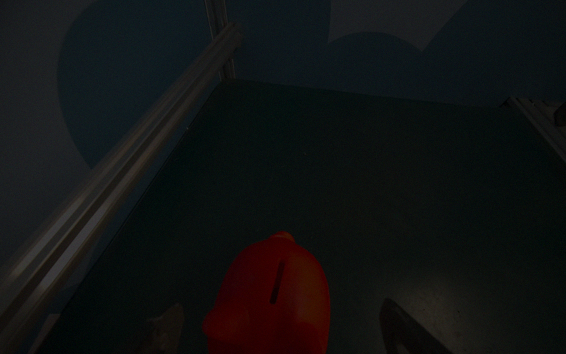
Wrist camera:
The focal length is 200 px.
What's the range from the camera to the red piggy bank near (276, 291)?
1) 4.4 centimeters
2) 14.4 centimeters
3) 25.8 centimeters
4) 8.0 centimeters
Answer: 2
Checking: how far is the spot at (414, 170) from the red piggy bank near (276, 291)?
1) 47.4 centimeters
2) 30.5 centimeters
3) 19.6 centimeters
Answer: 2
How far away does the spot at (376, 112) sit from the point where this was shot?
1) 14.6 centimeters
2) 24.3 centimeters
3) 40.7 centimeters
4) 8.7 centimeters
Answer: 3
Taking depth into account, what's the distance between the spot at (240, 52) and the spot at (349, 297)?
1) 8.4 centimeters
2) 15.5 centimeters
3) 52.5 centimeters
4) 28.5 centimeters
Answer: 3
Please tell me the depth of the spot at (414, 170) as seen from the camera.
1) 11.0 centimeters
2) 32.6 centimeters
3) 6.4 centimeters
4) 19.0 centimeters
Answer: 2
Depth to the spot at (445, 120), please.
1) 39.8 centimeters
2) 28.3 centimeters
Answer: 1
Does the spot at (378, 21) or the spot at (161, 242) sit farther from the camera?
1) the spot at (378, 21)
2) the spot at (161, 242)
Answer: 1
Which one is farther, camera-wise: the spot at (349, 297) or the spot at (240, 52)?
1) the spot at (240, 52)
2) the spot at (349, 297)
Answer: 1
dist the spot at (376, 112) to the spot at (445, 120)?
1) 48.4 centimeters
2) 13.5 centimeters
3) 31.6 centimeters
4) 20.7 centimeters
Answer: 2
